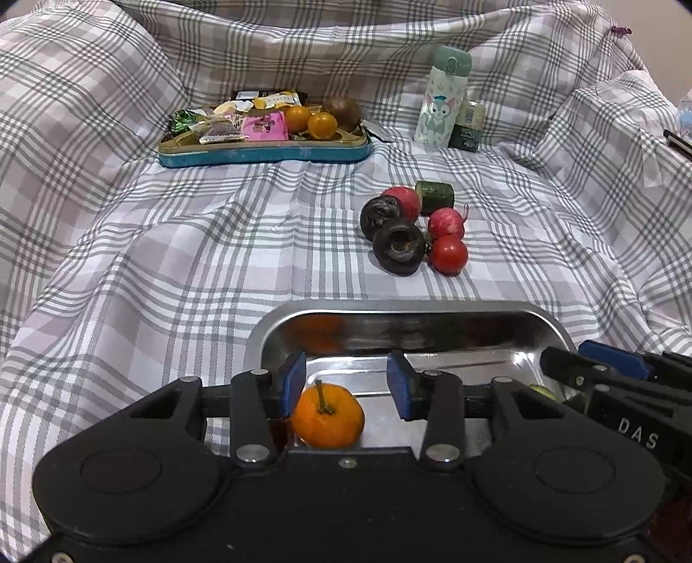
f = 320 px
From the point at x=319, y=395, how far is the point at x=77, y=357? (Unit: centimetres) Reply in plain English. It's about 14.1 cm.
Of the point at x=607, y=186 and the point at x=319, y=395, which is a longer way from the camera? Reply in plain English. the point at x=607, y=186
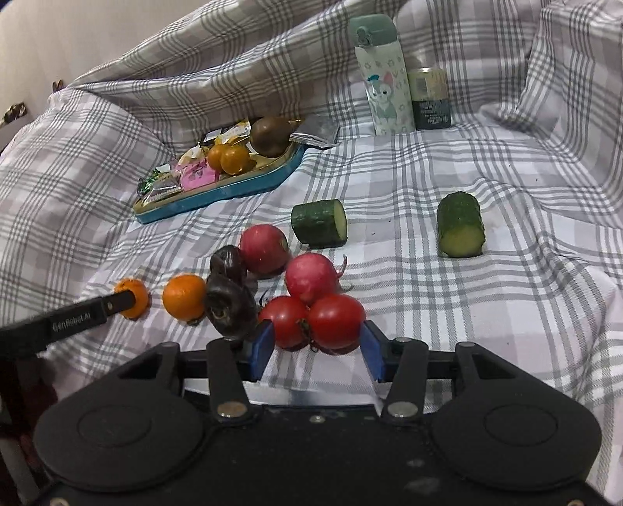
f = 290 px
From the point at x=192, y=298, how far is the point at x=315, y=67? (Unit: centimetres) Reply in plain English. It's about 40.3 cm.
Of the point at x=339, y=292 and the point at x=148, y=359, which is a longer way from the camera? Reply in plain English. the point at x=339, y=292
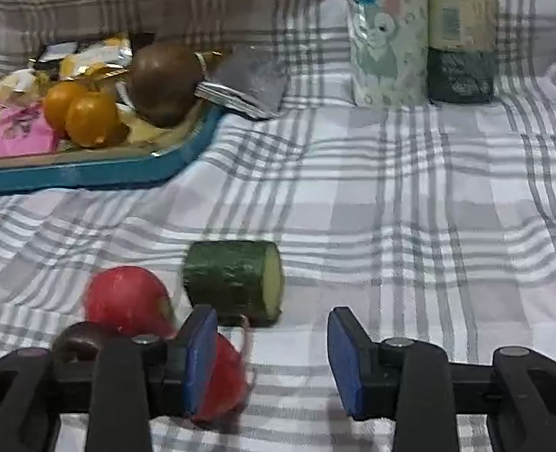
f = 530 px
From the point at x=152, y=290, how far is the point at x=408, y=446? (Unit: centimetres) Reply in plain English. It's about 17.3 cm.
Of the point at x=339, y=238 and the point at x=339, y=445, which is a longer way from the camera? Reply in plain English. the point at x=339, y=238
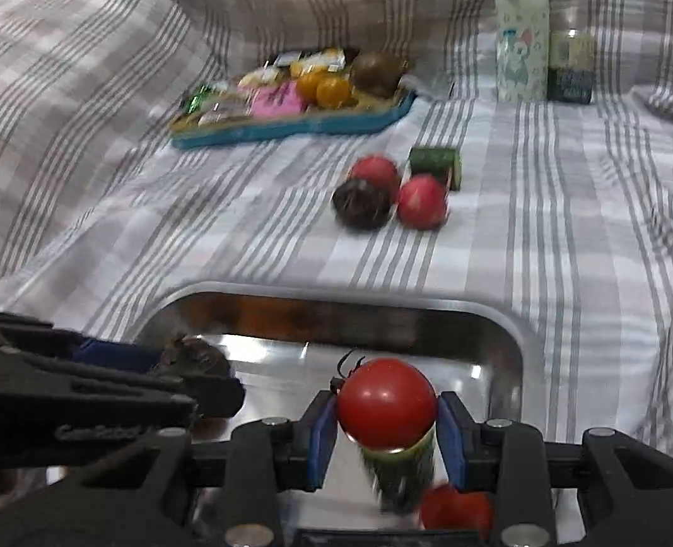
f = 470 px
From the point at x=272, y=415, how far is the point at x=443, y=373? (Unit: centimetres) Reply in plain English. It's about 10.1 cm.
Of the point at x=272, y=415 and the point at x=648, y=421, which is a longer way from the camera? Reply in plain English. the point at x=272, y=415
